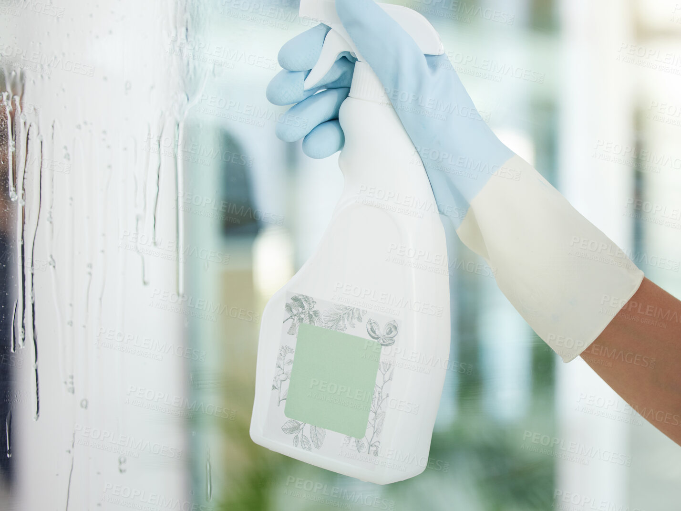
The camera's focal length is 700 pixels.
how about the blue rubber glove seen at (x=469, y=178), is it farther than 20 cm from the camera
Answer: yes
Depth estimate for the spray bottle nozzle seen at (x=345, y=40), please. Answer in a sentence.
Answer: The z-distance from the camera to the spray bottle nozzle seen at (x=345, y=40) is 40.0 cm.
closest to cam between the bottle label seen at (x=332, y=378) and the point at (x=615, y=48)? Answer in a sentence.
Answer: When the bottle label seen at (x=332, y=378) and the point at (x=615, y=48) are compared by distance to the camera, the closer is the bottle label seen at (x=332, y=378).
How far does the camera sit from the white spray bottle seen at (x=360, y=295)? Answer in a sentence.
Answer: Relative to the camera, the white spray bottle seen at (x=360, y=295) sits at a depth of 39.1 cm.
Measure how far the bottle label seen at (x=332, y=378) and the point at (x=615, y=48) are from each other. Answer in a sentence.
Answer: The distance of the bottle label seen at (x=332, y=378) from the point at (x=615, y=48) is about 31.1 cm.
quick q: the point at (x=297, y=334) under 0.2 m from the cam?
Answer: no
